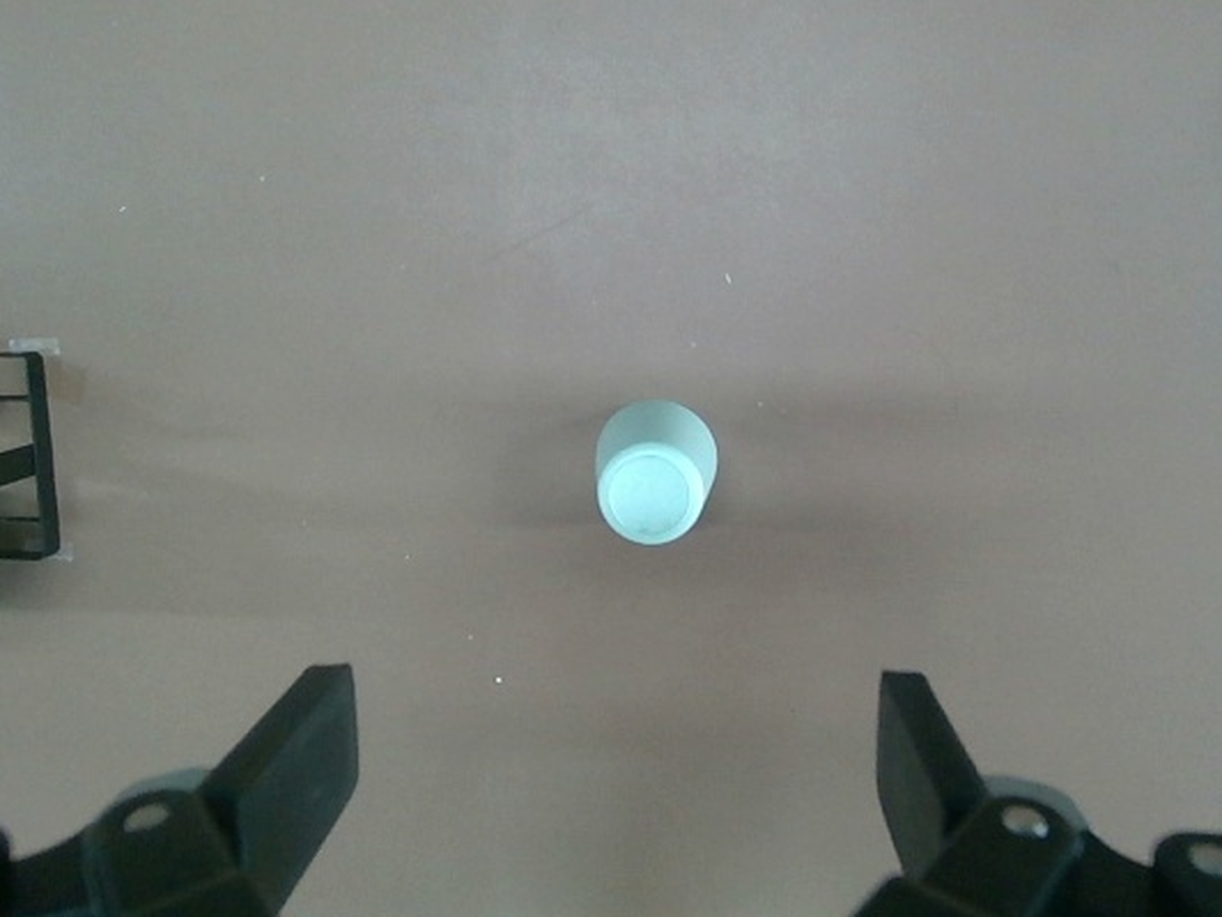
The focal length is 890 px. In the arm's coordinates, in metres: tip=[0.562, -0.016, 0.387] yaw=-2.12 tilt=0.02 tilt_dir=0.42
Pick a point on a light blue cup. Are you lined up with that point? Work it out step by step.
Light blue cup: pixel (658, 447)
Where the gripper would land: (671, 399)
Gap right in the picture ~ -0.005 m
Gap up in the picture ~ -0.013 m
Picture right, in the arm's axes = (cos(yaw), sin(yaw)) = (cos(-2.12), sin(-2.12)) = (-0.522, -0.853)
Picture up, in the arm's axes = (-sin(yaw), cos(yaw)) = (0.853, -0.522)
Move = gap right * picture right + gap up * picture up = -0.005 * (-0.522, -0.853) + (-0.013) * (0.853, -0.522) = (-0.008, 0.011) m
Target = tip + move = (0.562, -0.016) + (-0.008, 0.011) = (0.554, -0.005) m
Distance to move = sqrt((-0.008)**2 + 0.011**2) = 0.014 m
Lined up (within 0.02 m)? 0.014 < 0.02, so yes
